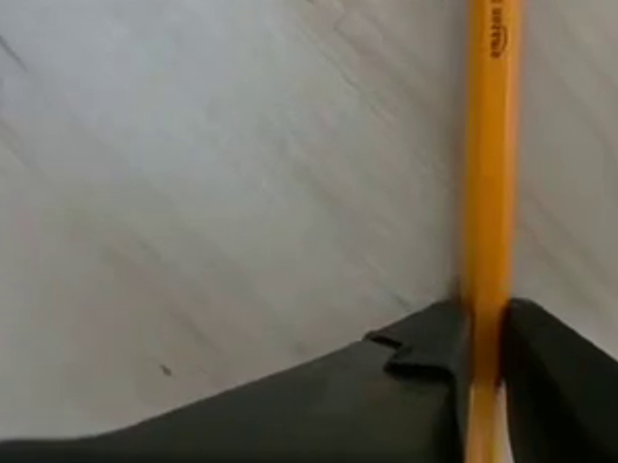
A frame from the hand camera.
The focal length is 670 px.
**What's the range from the camera to the spot at 352,213? Roughly is fine.**
About 102 mm.

**Need depth of the spot at 211,120 from the camera. Roughly is fine.**
About 102 mm.

**I want to know how far the spot at 81,383 is from the camera. Roughly is fine.**
About 113 mm.

**Depth estimate for the spot at 96,418, please. Roughly is fine.**
About 114 mm.

**Work out how far the spot at 433,63 is from the camera's viewpoint. Roughly is fine.**
About 96 mm.

